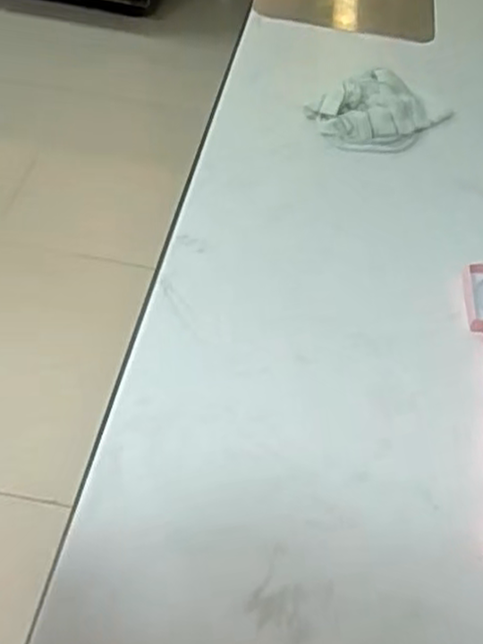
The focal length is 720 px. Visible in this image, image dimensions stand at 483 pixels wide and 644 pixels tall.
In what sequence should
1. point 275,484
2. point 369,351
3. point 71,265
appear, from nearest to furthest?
point 275,484 → point 369,351 → point 71,265

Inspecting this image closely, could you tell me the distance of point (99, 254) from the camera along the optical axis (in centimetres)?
207.5

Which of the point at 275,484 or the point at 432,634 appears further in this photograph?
the point at 275,484

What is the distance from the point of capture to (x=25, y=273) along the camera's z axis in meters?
2.19

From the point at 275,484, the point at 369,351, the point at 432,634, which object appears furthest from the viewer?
the point at 369,351

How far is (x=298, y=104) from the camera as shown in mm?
979

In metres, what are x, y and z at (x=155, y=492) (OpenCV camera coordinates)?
(-0.077, 0.153, 0.689)

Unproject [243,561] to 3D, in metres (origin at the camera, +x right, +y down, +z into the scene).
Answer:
(0.004, 0.203, 0.647)

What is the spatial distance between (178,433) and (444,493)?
26.1cm

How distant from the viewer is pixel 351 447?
0.71 meters

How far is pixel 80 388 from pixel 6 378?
0.964 ft

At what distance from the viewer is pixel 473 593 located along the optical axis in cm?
63.8

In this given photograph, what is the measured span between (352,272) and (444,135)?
0.906 ft

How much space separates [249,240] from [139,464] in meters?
0.31

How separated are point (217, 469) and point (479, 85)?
28.38 inches

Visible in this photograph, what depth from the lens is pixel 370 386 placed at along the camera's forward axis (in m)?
0.76

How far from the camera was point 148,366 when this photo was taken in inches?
30.72

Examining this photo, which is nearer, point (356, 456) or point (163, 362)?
point (356, 456)

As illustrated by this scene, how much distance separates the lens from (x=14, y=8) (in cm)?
242.0

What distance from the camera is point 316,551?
0.65 meters

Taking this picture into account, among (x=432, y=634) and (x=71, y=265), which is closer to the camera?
(x=432, y=634)

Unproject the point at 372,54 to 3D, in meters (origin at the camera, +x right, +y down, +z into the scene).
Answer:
(0.197, -0.405, 1.032)

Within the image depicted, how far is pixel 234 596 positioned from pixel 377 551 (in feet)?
0.42
